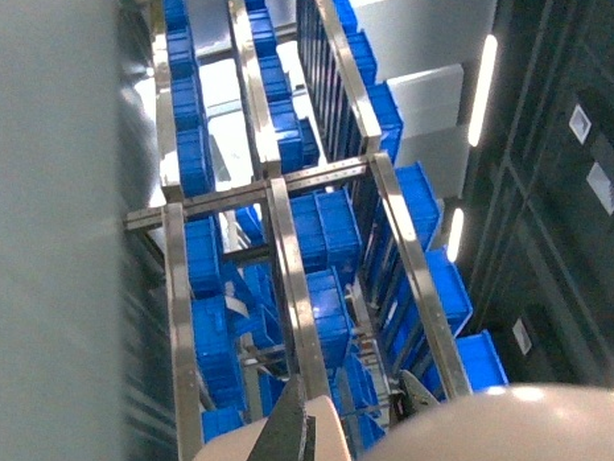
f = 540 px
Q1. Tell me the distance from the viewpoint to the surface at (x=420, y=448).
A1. around 76 mm

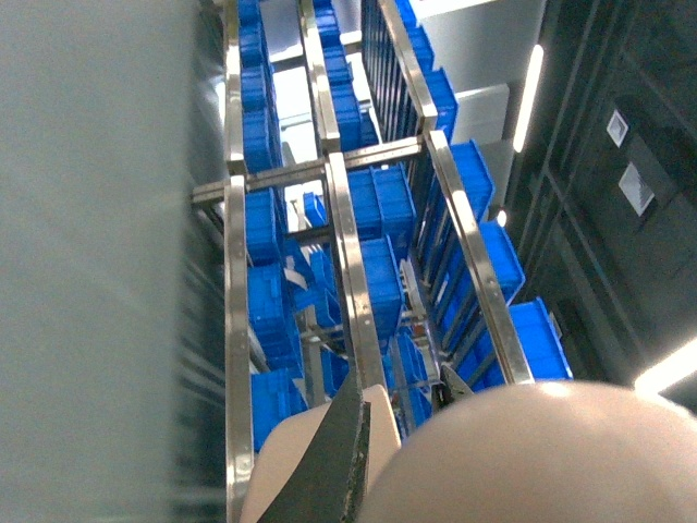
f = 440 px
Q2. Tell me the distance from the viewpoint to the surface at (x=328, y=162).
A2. around 2328 mm

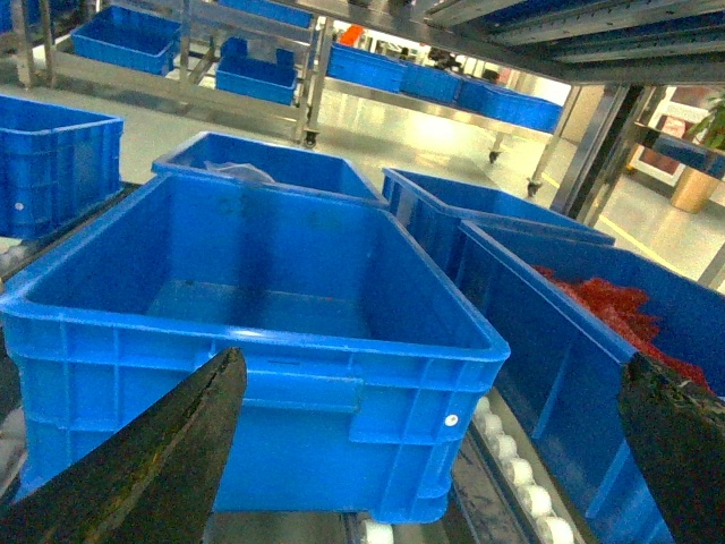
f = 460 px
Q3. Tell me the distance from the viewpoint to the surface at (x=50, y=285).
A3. around 288 mm

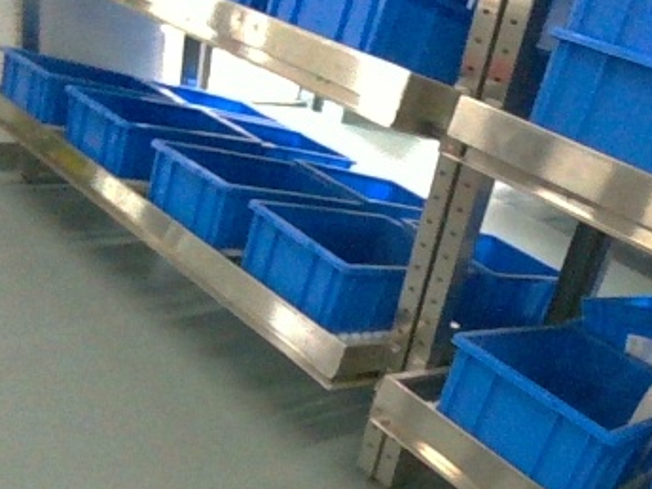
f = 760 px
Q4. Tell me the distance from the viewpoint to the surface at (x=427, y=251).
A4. around 1532 mm

